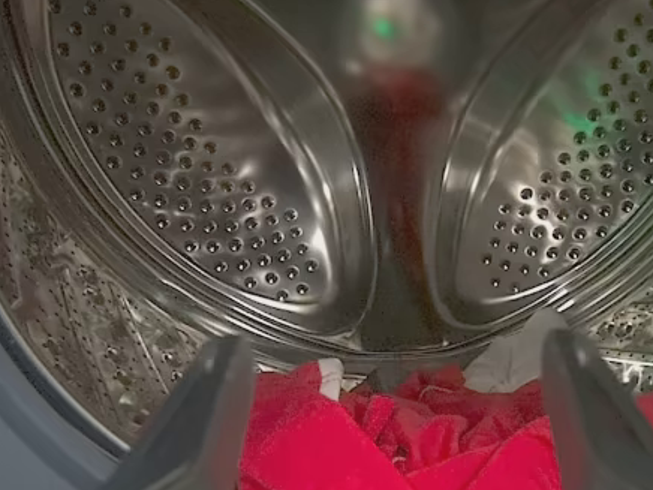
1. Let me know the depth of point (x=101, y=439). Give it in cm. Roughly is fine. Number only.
26
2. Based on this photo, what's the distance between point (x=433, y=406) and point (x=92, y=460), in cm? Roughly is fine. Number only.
13
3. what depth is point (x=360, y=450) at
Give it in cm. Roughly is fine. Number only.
25
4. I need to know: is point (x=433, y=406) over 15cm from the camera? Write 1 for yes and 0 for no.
1
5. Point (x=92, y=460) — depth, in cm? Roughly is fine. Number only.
25
